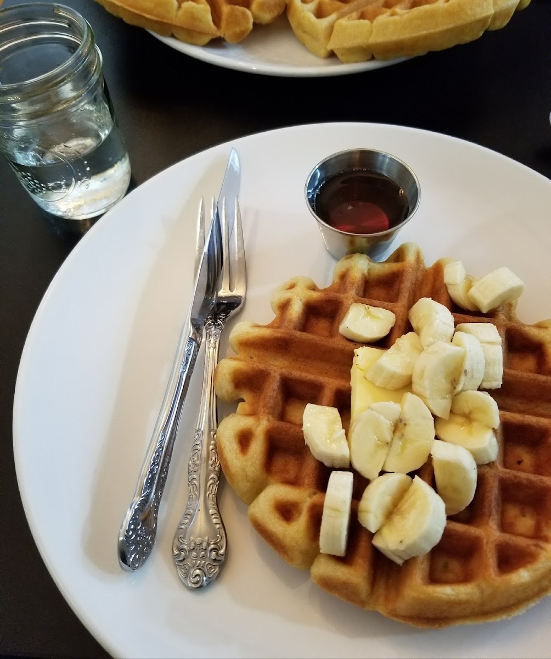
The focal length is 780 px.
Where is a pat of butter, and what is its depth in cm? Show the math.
Pixel: (366, 385)
Opposite edges: (363, 346), (372, 402)
Size in pixels = sqrt((372 - 363)^2 + (402 - 346)^2) = 57 px
Real size: about 2.6 cm
Distance from the camera = focal length * real size / size in pixels = 780 * 2.6 / 57 = 35.6 cm
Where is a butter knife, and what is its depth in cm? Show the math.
Pixel: (176, 392)
Opposite edges: (127, 570), (236, 151)
Size in pixels = sqrt((236 - 127)^2 + (570 - 151)^2) = 433 px
Real size: about 20.3 cm
Distance from the camera = focal length * real size / size in pixels = 780 * 20.3 / 433 = 36.6 cm
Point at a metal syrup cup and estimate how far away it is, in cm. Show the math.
Pixel: (365, 165)
Opposite edges: (338, 258), (378, 151)
Size in pixels = sqrt((378 - 338)^2 + (258 - 151)^2) = 114 px
Real size: about 6.0 cm
Distance from the camera = focal length * real size / size in pixels = 780 * 6.0 / 114 = 41.1 cm
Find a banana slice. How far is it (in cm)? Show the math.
Pixel: (412, 524)
Opposite edges: (389, 558), (434, 490)
Size in pixels = sqrt((434 - 389)^2 + (558 - 490)^2) = 82 px
Real size: about 3.2 cm
Distance from the camera = focal length * real size / size in pixels = 780 * 3.2 / 82 = 30.4 cm
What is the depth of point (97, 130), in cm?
44.7
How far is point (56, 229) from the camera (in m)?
0.478
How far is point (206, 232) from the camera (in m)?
0.432
